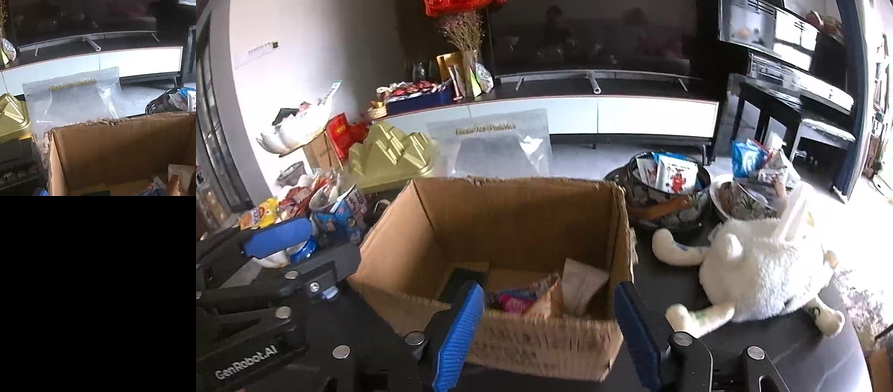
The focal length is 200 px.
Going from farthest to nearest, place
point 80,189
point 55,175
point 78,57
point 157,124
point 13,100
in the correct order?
point 78,57 > point 13,100 > point 80,189 > point 157,124 > point 55,175

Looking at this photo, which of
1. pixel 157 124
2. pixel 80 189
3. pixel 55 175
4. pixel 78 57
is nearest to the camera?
pixel 55 175

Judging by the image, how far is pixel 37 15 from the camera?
136.9 cm

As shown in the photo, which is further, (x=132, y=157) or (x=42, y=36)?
(x=42, y=36)

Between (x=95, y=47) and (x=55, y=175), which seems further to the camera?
(x=95, y=47)

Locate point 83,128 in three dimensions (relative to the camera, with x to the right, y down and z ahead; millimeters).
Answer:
(-21, 43, 281)

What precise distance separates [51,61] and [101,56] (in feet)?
1.081

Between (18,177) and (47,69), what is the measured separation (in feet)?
3.405

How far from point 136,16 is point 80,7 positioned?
46.5 cm

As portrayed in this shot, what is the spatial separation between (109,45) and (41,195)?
1.404 metres

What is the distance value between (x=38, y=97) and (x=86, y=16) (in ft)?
4.111

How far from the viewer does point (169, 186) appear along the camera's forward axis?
0.878ft

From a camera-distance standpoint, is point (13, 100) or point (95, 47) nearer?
point (13, 100)

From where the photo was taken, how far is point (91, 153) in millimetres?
303

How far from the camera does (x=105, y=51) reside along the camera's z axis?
1.327 metres

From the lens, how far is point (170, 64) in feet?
4.912

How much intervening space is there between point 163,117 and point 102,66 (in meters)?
1.104

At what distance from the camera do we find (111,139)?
296mm

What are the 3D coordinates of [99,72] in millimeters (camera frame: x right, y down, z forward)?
(3, -54, 414)

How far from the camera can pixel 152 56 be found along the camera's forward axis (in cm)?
142.6

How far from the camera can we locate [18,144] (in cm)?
35.6

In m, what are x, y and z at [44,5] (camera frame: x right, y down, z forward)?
(-0.387, -0.703, 1.349)

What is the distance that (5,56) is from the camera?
1.301 m
